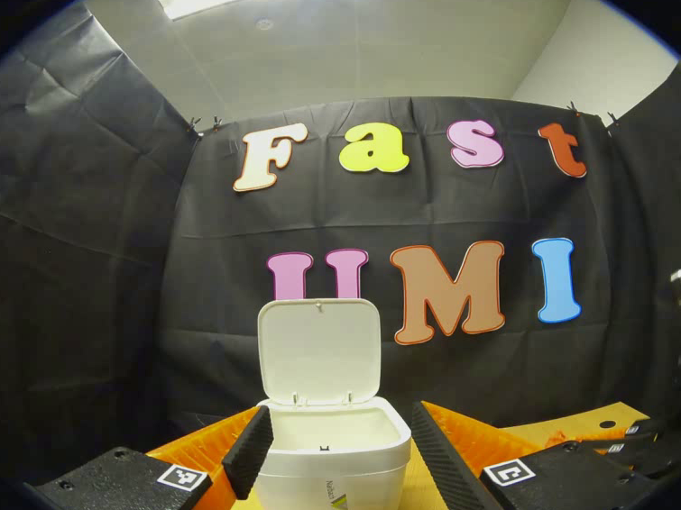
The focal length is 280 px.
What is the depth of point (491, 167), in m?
0.750
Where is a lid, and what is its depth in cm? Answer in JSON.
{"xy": [317, 332], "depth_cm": 42.2}
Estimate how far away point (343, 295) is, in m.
0.803
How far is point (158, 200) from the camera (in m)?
0.788
